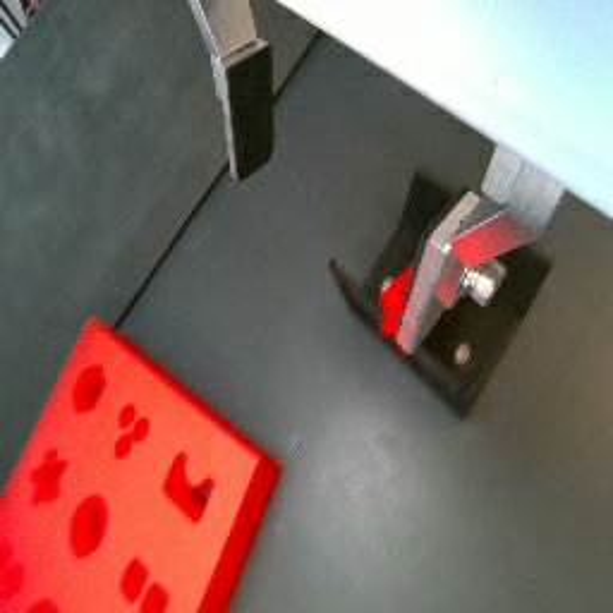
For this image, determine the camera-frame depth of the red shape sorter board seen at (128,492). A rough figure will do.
~319 millimeters
